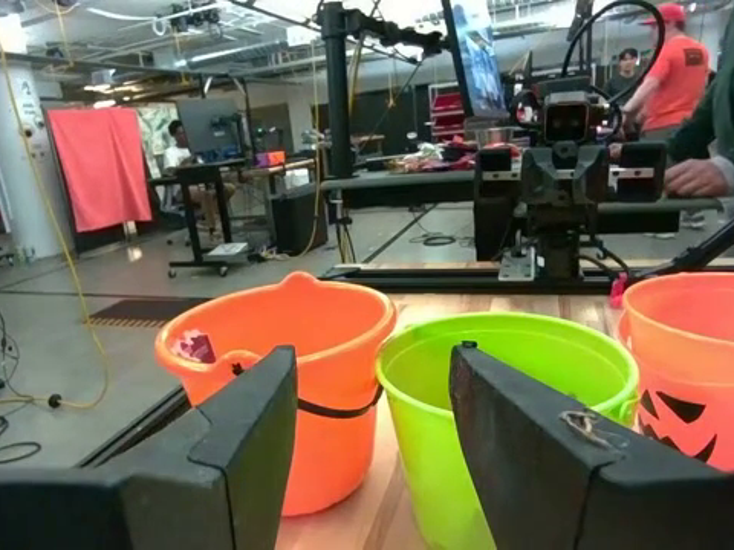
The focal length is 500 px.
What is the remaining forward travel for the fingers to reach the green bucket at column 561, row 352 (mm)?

203 mm

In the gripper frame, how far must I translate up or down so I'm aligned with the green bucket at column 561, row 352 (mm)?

Down by 105 mm

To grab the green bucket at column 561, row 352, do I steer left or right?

Right

